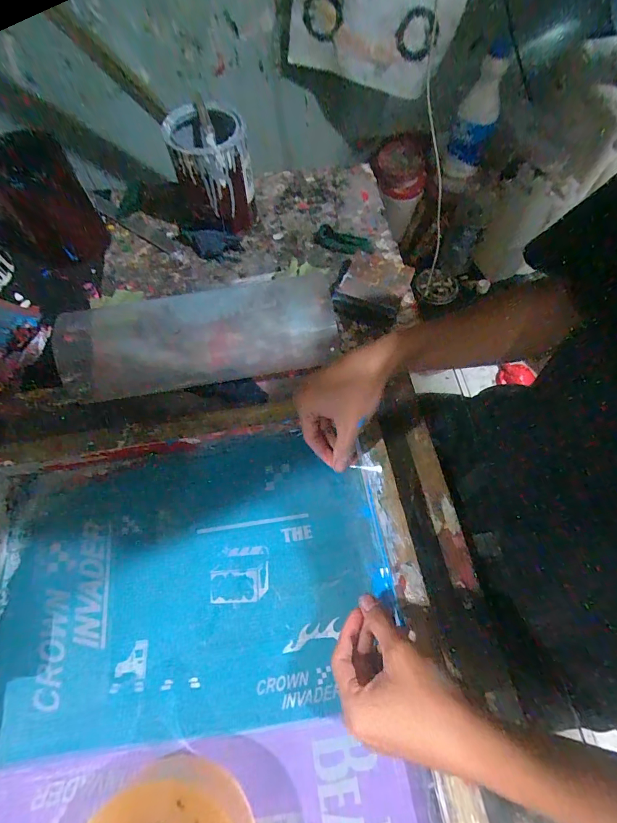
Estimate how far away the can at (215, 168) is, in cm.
56.4
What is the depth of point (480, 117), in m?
0.707
